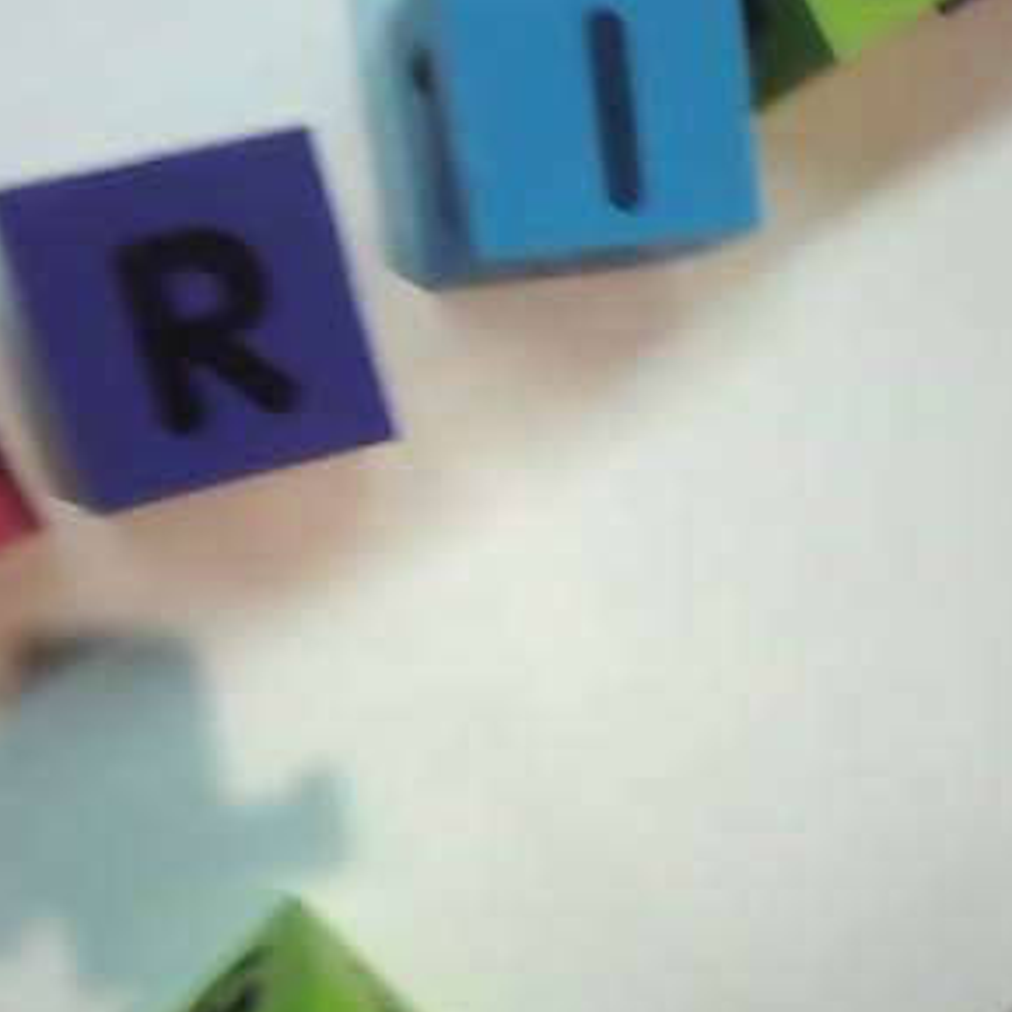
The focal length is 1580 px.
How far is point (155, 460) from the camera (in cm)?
24.4
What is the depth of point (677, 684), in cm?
32.0
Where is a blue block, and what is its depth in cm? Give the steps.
Position in the image: (187, 292)
Edge pixels: (150, 159), (234, 477)
Size in the image = √((234 − 150)² + (477 − 159)²) = 329 px
Real size ≈ 4.9 cm
Depth = focal length × real size / size in the image = 1580 × 4.9 / 329 = 23.5 cm
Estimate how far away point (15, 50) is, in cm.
28.1
